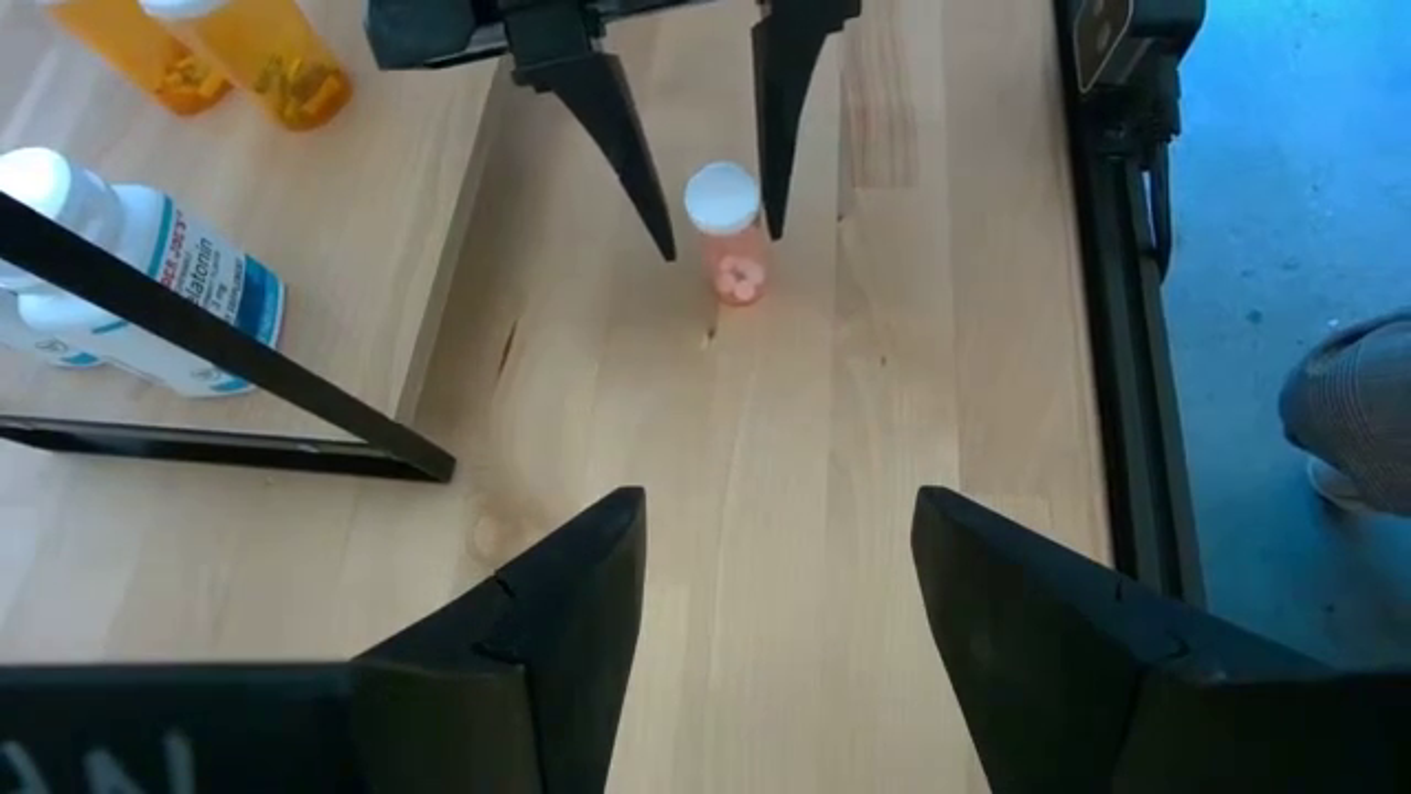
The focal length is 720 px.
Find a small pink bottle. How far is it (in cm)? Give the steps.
Position in the image: (722, 188)
Edges: (702, 238), (761, 230)
Size in the image = sqrt((761 - 702)^2 + (238 - 230)^2) = 60 px
True size: about 2.1 cm
Depth = focal length * true size / size in the image = 720 * 2.1 / 60 = 25.2 cm
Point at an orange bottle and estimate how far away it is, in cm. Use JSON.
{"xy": [179, 89], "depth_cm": 31.1}
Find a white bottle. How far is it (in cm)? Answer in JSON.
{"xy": [128, 219], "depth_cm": 21.0}
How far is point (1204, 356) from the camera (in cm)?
108.0
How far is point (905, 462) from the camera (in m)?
0.266
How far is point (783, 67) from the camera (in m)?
0.218
